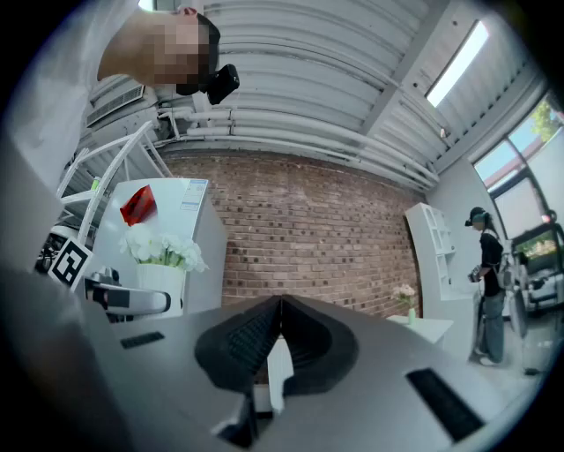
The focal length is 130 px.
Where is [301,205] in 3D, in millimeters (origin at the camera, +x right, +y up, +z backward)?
(173, 197, -1217)

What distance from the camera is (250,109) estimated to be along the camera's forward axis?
1211 mm

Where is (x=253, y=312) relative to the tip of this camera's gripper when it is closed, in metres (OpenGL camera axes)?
(-0.012, -0.001, 0.031)

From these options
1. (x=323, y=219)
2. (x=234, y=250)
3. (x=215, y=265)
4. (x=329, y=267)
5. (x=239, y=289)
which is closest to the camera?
(x=215, y=265)

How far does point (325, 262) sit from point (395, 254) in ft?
2.973

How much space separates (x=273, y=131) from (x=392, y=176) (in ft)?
6.253

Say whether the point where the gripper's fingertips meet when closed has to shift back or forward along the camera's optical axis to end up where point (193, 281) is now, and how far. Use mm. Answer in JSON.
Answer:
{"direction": "forward", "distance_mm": 290}

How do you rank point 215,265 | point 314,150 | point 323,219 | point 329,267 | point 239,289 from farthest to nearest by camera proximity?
point 314,150
point 323,219
point 329,267
point 239,289
point 215,265

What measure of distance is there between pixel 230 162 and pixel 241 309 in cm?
148.7

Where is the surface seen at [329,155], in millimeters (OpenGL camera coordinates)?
(603, 927, -1581)

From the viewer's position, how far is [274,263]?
3.222 ft

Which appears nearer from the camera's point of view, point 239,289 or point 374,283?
point 239,289

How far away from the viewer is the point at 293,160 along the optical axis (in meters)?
1.435

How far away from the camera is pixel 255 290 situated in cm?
88.5

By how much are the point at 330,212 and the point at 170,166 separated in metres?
1.776

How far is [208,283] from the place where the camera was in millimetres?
553

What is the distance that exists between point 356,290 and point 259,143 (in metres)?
1.829

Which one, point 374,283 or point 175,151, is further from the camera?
point 175,151

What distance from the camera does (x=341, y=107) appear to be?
118.2cm

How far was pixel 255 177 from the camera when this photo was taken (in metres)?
1.242

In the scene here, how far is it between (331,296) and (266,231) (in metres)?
0.735

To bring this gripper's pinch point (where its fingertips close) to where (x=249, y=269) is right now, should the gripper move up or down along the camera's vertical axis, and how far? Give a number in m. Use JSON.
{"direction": "down", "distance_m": 0.261}

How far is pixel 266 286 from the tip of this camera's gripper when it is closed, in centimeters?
89.6

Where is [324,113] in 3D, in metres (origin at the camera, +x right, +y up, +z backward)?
(0.496, 1.349, -1.275)

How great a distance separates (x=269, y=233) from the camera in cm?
106.1

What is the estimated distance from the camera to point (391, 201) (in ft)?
4.987

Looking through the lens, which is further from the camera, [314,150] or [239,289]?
[314,150]
